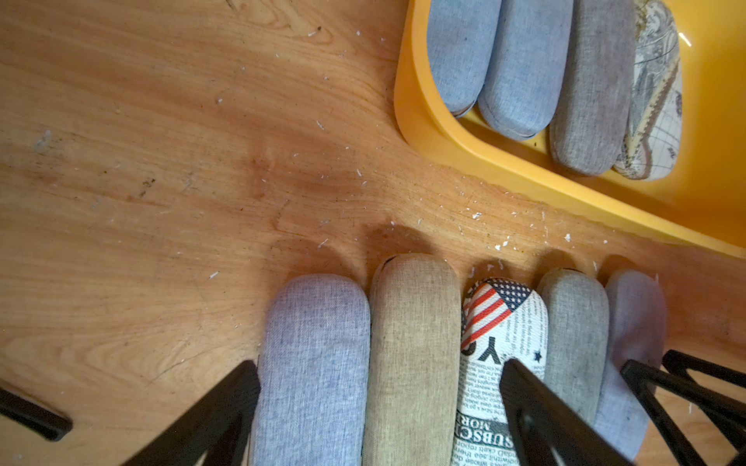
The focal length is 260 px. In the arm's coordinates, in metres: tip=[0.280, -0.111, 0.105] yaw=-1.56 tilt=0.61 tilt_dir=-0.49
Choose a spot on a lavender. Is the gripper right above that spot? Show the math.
Lavender: pixel (314, 363)
Going straight down, the gripper lands at: (344, 325)
Gap right in the picture ≈ -0.016 m
Gap up in the picture ≈ -0.017 m
Picture right, in the arm's axes = (cos(yaw), sin(yaw)) = (cos(-1.56), sin(-1.56)) = (0.011, -1.000)
Picture up, in the arm's axes = (-sin(yaw), cos(yaw)) = (1.000, 0.011)
Move = gap right * picture right + gap up * picture up = -0.016 * (0.011, -1.000) + (-0.017) * (1.000, 0.011) = (-0.017, 0.016) m
Goal = tip + move = (0.280, -0.111) + (-0.017, 0.016) = (0.263, -0.095) m
Distance to move = sqrt((-0.017)^2 + 0.016^2) = 0.023 m
Lined up (within 0.02 m)? 0.023 >= 0.02, so no
